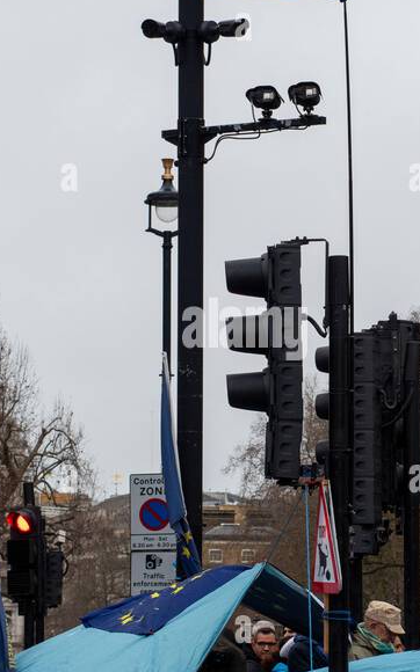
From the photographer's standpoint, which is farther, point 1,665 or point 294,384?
point 1,665

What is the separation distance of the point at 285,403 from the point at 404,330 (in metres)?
2.57

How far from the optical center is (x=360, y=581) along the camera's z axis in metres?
17.7

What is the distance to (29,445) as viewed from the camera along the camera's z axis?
67340 millimetres

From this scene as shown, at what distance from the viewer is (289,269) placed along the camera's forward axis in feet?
51.2

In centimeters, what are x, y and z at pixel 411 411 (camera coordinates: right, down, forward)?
(133, 50, 1688)

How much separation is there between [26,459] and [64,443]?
122cm

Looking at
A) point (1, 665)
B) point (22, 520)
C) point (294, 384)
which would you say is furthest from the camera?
point (22, 520)

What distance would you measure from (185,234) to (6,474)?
48.6 meters

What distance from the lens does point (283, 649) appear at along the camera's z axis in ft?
60.9

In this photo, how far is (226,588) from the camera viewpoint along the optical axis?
1809cm

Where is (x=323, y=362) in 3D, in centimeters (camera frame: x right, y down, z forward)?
(71, 16, 1609)

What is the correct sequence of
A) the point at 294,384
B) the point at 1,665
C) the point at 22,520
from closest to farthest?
the point at 294,384, the point at 1,665, the point at 22,520

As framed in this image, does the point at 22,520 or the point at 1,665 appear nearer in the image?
the point at 1,665

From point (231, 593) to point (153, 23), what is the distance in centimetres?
409

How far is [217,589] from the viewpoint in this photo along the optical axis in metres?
18.2

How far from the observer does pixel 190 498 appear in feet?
59.8

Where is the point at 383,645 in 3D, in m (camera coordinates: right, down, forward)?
(1.26, 2.25, 18.43)

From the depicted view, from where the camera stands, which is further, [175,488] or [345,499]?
[175,488]

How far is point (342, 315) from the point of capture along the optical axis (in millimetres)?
15972

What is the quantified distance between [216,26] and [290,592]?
484 cm

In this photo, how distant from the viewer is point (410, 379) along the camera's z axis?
17044 millimetres

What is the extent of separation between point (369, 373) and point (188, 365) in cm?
212
